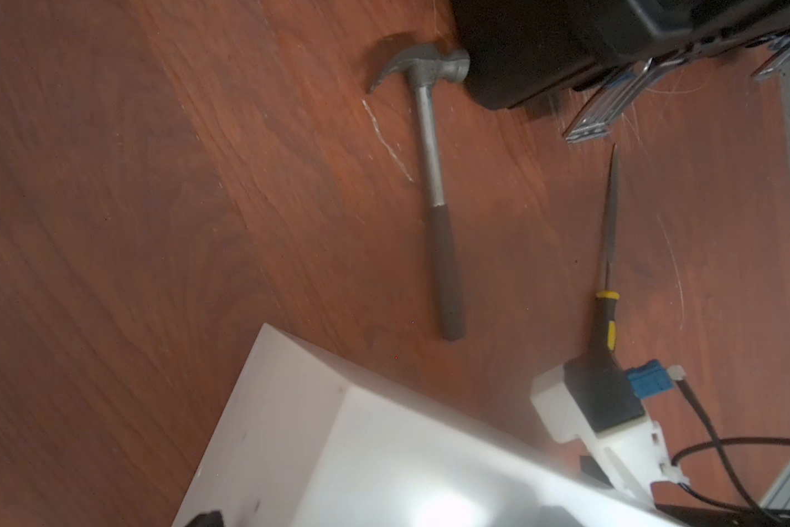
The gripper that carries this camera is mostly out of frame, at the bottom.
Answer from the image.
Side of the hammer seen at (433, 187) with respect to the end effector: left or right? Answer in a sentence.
To grasp the hammer seen at (433, 187), the jaws have to slide right.

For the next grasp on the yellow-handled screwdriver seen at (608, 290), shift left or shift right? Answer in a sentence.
From the hand's current position, the yellow-handled screwdriver seen at (608, 290) is to the right.

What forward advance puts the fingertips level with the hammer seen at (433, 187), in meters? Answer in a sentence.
To be level with the hammer seen at (433, 187), the gripper must still advance 0.180 m.

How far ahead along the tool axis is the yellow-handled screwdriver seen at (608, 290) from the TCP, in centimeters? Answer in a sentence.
Along where the gripper points, the separation between its tips and the yellow-handled screwdriver seen at (608, 290) is 22.3 cm.

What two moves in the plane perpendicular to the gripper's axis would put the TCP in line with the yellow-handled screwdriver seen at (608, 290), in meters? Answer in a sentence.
The alignment correction needed for the yellow-handled screwdriver seen at (608, 290) in the end effector's frame is 0.189 m right and 0.042 m down.

